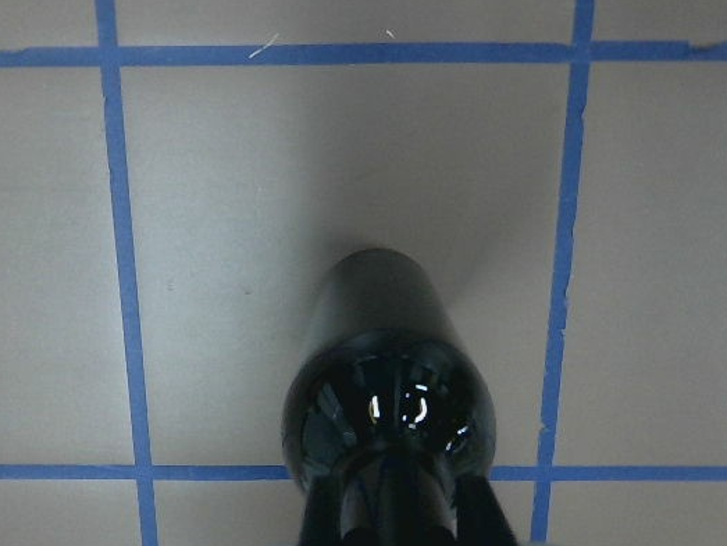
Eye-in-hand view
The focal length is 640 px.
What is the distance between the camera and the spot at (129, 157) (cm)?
34
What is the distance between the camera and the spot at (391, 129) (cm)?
34
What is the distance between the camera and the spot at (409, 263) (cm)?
34
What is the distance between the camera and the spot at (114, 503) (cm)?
39
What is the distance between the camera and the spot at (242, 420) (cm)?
38
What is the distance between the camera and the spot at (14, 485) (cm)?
39
